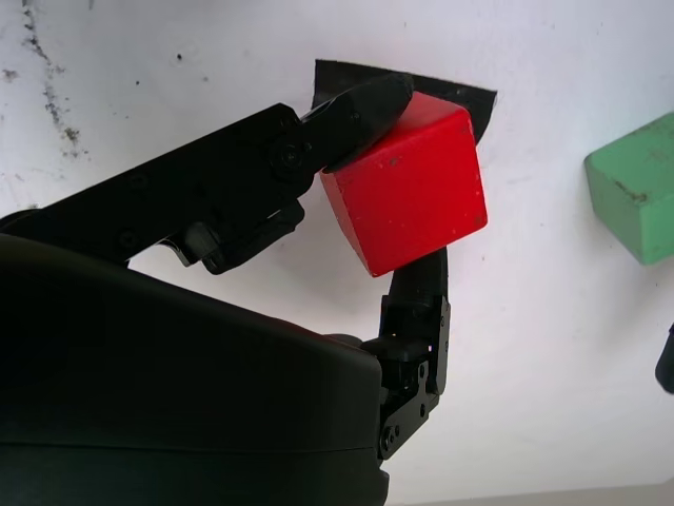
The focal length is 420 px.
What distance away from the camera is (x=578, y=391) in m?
0.424

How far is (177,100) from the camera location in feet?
0.566

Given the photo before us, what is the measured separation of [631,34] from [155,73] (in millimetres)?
202

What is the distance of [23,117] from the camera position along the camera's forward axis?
16.9 centimetres

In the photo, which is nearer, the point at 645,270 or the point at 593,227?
the point at 593,227

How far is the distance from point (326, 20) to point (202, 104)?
6.2 cm

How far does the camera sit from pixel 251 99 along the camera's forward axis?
6.94 inches

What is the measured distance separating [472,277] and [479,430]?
0.870 ft

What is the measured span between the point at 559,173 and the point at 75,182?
246 millimetres

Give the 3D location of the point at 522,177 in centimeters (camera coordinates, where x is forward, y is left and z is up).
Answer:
(22.4, -9.6, 4.2)

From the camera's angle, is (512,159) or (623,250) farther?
(623,250)

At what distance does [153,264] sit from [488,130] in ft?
0.631

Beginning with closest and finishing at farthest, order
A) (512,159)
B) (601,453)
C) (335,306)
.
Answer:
(512,159), (335,306), (601,453)

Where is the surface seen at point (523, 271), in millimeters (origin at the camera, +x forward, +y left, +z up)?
(279, -120, -12)

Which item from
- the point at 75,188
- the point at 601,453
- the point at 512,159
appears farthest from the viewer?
the point at 601,453

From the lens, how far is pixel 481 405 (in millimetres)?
414

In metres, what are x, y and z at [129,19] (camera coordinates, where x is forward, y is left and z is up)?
(0.150, 0.080, 0.086)

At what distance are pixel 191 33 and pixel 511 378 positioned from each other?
37.0 centimetres

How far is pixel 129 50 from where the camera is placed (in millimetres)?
157

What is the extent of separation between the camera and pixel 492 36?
171 mm

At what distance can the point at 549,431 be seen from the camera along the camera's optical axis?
49.0 cm

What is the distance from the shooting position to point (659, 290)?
316 millimetres

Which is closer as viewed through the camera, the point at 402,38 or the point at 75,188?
the point at 402,38
